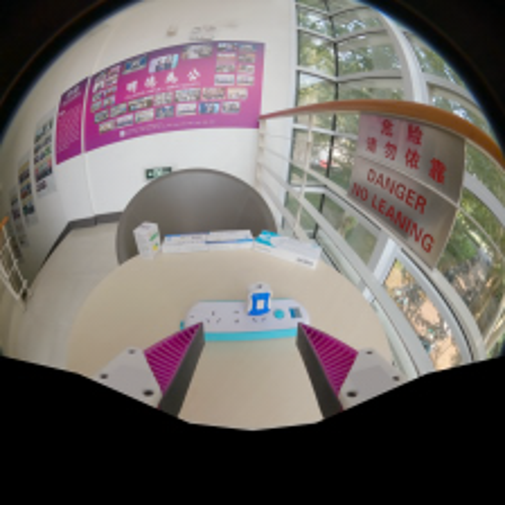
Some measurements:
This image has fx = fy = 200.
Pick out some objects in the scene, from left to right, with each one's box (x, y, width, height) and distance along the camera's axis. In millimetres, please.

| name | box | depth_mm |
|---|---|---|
| gray chair | [115, 169, 162, 95] | 1006 |
| small white box | [133, 223, 27, 36] | 394 |
| green exit sign | [144, 167, 27, 13] | 1951 |
| small white box | [162, 234, 45, 18] | 457 |
| white power strip | [185, 300, 124, 40] | 276 |
| small white box | [207, 230, 45, 20] | 478 |
| flat white box | [252, 230, 68, 38] | 445 |

